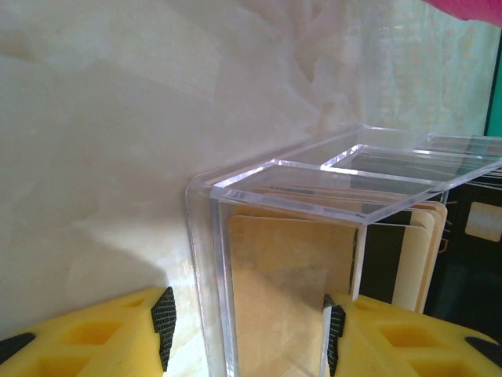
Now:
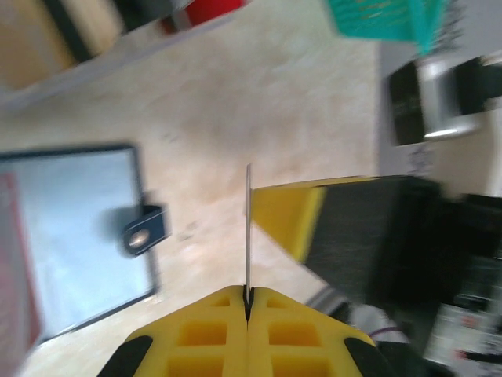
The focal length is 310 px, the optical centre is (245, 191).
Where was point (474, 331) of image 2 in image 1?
out of view
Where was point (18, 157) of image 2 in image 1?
out of view
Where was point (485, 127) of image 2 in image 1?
out of view
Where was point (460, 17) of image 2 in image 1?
out of view
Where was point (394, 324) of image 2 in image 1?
moved
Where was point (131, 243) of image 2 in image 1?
out of view
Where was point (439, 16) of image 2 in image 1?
out of view
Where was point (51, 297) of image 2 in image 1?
out of view
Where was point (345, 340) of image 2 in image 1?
on the gripper
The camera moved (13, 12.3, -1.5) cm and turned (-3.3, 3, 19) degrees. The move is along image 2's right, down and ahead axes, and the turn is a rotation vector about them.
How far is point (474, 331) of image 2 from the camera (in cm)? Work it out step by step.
In image 1: out of view, so can't triangulate
Estimated depth: about 11.8 cm
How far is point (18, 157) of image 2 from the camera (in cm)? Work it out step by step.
In image 1: out of view, so can't triangulate
Estimated depth: about 15.6 cm
